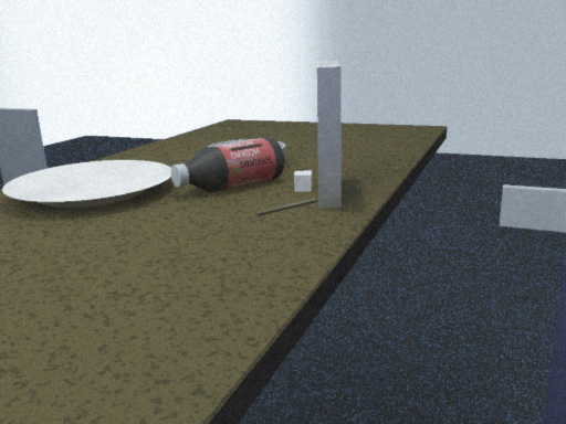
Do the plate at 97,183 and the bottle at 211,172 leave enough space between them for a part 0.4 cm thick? yes
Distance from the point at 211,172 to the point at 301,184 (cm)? approx. 12.6 cm
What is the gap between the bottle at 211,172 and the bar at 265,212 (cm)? approx. 10.3 cm
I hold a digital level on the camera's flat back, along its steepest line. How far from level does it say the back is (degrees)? approx. 72°
